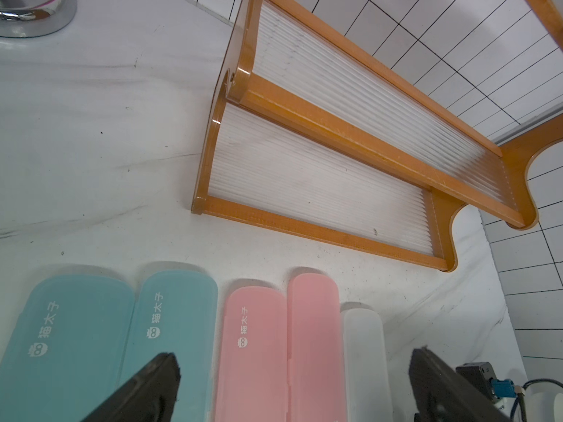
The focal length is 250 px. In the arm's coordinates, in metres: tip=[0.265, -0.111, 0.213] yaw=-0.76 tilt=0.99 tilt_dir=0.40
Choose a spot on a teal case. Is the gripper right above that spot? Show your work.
Teal case: pixel (173, 324)
Spot straight below the gripper: (188, 344)
Error right in the picture ≈ -0.016 m
Error up in the picture ≈ 0.017 m
Picture right, in the arm's axes = (cos(yaw), sin(yaw)) = (cos(-0.76), sin(-0.76)) = (0.725, -0.689)
Picture up, in the arm's axes = (-sin(yaw), cos(yaw)) = (0.689, 0.725)
Move = error right × picture right + error up × picture up = -0.016 × (0.725, -0.689) + 0.017 × (0.689, 0.725) = (0.000, 0.023) m
Goal = tip + move = (0.265, -0.111) + (0.000, 0.023) = (0.265, -0.088) m
Distance to move = √(0.000² + 0.023²) = 0.023 m
Lined up (within 0.02 m)? 0.023 ≥ 0.02, so no
